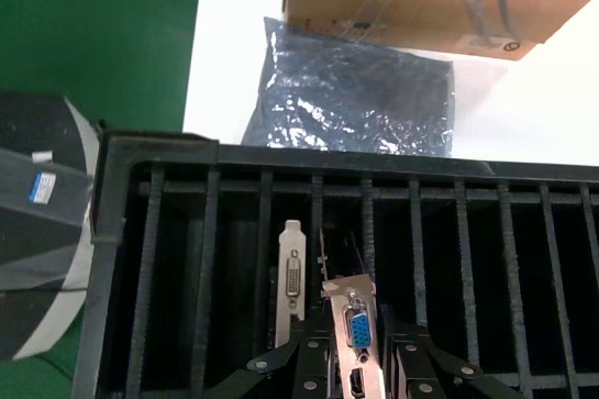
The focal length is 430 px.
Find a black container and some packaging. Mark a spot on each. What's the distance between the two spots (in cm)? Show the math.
Black container: at (538, 272), depth ≈ 36.1 cm
Packaging: at (333, 93), depth ≈ 47.6 cm
Difference in the image plane ≈ 24.0 cm
Depth difference = 47.6 − 36.1 = 11.5 cm
Straight-line distance = √(difference in the image plane² + depth difference²) = √(24.0² + 11.5²) = 26.6 cm
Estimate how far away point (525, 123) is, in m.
0.534
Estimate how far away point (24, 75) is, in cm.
112.4
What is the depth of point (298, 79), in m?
0.471
